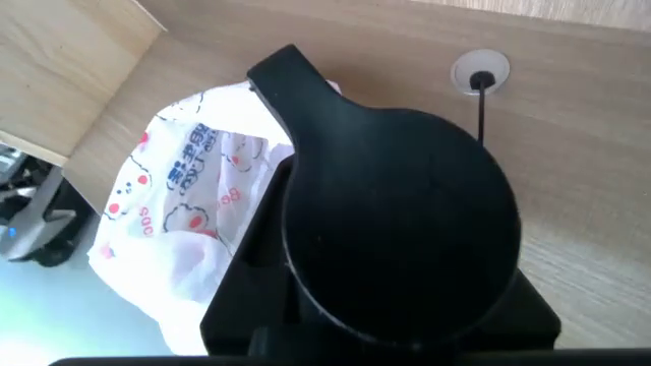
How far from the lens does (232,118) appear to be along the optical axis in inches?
13.68

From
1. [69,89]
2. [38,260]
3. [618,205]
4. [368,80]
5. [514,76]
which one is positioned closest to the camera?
[618,205]

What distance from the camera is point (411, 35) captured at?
1.345 feet

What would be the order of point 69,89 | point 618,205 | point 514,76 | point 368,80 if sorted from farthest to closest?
point 69,89 > point 368,80 > point 514,76 > point 618,205

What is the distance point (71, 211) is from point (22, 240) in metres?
0.194

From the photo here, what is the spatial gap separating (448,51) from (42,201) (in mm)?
1722

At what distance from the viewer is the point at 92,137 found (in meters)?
0.597

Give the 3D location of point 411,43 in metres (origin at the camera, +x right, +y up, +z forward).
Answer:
(0.106, 0.170, 0.406)

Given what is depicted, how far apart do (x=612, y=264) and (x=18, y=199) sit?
199.0 centimetres

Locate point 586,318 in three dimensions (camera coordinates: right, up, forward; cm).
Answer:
(19.7, -10.3, 25.0)

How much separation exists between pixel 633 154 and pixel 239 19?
553 mm

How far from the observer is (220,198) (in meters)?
0.403

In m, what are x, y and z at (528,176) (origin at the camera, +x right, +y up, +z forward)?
(0.185, 0.005, 0.302)

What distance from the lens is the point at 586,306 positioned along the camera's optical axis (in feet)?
0.828

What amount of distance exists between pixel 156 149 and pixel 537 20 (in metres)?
0.455

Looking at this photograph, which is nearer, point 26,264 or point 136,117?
point 136,117

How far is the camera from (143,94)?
0.586 metres

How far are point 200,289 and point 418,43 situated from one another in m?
0.384

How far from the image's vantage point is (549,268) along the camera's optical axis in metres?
0.270

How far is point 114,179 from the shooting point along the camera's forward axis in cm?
52.9

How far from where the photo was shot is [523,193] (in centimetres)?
29.9

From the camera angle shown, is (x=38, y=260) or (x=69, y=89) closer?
(x=69, y=89)

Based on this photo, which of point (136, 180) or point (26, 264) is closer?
point (136, 180)
